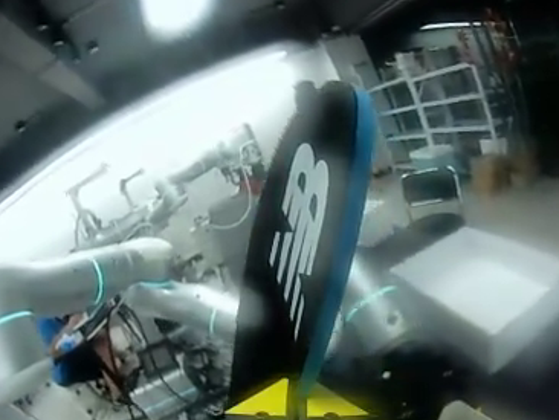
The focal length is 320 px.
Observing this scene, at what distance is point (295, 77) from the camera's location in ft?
15.15

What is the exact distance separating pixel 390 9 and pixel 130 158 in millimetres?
4238

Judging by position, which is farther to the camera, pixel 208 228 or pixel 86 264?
pixel 208 228

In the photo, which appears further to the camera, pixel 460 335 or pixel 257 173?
pixel 257 173

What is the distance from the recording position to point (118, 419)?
1.88 meters

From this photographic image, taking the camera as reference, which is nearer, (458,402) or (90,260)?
(458,402)

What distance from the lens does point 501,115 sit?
2738 mm

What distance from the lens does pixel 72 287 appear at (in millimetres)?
433

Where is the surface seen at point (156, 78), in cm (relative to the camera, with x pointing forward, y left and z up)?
(421.4, 179.0, 196.4)

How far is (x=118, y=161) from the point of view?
162.41 inches

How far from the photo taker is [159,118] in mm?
4243

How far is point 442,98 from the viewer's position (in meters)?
3.64

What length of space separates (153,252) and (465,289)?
0.74m

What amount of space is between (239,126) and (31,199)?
4.09 meters

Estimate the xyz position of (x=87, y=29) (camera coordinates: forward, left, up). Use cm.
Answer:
(269.6, 210.8, 207.6)

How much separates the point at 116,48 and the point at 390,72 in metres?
4.07

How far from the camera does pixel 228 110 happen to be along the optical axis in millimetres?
4433

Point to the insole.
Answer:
(304, 237)
